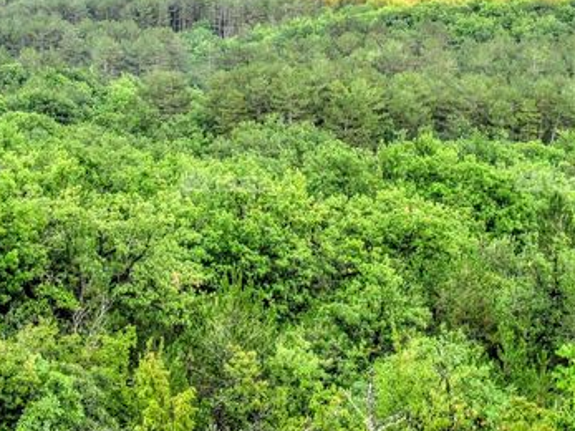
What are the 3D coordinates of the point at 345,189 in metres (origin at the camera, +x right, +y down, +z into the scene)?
(2.89, -1.34, 53.76)

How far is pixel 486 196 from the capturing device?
5687 cm

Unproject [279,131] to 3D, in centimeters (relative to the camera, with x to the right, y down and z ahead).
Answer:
(-61, -576, 7195)

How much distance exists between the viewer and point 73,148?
49.5 meters

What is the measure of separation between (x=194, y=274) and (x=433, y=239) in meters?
13.9

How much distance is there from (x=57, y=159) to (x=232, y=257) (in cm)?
874

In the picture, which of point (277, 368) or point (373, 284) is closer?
point (277, 368)

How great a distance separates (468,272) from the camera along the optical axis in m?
40.0

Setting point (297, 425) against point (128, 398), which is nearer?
point (297, 425)

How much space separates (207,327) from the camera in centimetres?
3121

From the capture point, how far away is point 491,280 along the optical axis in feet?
131

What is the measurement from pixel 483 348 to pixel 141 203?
12180 mm

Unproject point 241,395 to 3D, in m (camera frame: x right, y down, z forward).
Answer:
(-1.21, 4.54, 27.02)

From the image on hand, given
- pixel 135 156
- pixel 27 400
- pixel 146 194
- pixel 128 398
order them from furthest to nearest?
pixel 135 156
pixel 146 194
pixel 128 398
pixel 27 400

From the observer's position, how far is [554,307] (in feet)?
120

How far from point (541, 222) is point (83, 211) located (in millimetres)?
29383

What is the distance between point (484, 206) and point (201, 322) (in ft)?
88.7

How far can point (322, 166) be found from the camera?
56.1 m

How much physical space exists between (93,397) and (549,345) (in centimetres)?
1827

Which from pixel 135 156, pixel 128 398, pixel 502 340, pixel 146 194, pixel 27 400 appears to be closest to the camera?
pixel 27 400

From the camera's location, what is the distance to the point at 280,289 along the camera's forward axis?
37.4m

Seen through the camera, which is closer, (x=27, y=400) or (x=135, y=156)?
(x=27, y=400)

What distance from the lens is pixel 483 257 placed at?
44232 millimetres
